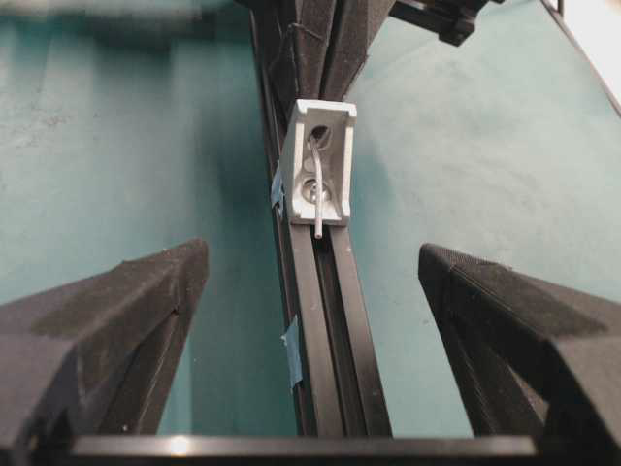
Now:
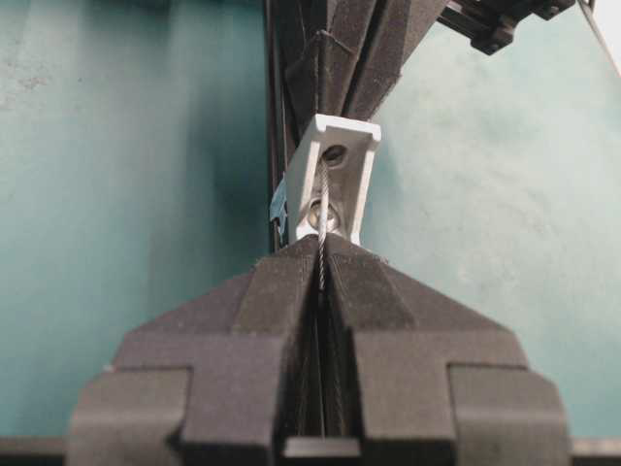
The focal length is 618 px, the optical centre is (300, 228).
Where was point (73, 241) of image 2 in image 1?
[99, 246]
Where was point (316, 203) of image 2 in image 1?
[310, 181]
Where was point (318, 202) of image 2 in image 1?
[312, 181]
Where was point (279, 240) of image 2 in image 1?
[280, 219]
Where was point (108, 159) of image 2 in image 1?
[125, 178]
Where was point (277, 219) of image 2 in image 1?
[277, 204]
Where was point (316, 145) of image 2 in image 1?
[301, 126]
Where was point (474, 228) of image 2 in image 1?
[466, 210]
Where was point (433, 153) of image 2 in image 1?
[421, 149]
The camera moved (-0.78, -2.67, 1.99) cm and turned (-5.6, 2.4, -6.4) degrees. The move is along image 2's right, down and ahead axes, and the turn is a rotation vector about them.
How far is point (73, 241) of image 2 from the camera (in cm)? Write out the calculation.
In image 1: (99, 246)
Lens distortion: small
With the camera's turn undone = (99, 246) rotated by (5.6, -2.4, 6.4) degrees = (72, 161)
Disparity in y = 161 − 241 = -80 px
Pixels from centre = 161 − 228 = -67 px
Depth = (focal length × move down − pixels from centre × move ahead) / disparity = (618 × (-2.67) − (-67) × 1.99) / (-80) = (-1650.06 − (-133.33)) / (-80) = -1516.73 / (-80) = 19.0 cm
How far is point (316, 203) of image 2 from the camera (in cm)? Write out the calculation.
In image 1: (310, 181)
Lens distortion: small
With the camera's turn undone = (310, 181) rotated by (5.6, -2.4, 6.4) degrees = (293, 120)
Disparity in y = 120 − 203 = -83 px
Pixels from centre = 120 − 228 = -108 px
Depth = (focal length × move down − pixels from centre × move ahead) / disparity = (618 × (-2.67) − (-108) × 1.99) / (-83) = (-1650.06 − (-214.92)) / (-83) = -1435.14 / (-83) = 17.3 cm
